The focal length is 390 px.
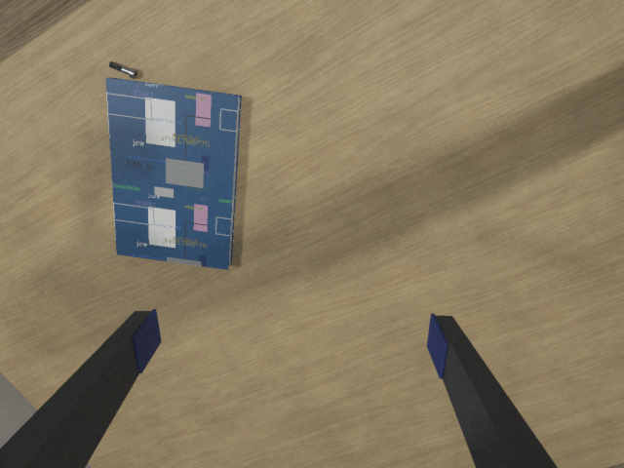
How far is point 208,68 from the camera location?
378 millimetres

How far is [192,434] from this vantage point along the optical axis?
0.553 m

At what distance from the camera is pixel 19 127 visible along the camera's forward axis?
0.408 metres

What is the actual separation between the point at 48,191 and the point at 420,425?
0.539 metres

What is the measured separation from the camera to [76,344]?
1.661 ft

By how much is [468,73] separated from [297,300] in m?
0.298

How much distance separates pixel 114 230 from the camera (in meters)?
0.445

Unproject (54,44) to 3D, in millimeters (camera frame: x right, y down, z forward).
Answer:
(-248, -182, 377)

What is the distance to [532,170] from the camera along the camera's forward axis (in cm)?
39.6

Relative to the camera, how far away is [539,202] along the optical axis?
16.06 inches

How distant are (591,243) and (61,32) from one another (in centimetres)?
57.6

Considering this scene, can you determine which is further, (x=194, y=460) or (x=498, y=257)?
(x=194, y=460)

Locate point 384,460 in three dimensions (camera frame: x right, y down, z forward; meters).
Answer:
(0.102, 0.319, 0.552)

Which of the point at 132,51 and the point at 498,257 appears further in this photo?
the point at 498,257

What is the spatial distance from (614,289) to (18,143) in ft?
2.191

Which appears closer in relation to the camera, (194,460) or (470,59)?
(470,59)

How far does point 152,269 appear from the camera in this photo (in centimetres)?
46.1

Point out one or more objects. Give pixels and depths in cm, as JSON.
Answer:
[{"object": "book", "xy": [174, 172], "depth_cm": 39.9}, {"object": "bolt", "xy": [124, 69], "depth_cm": 37.5}]
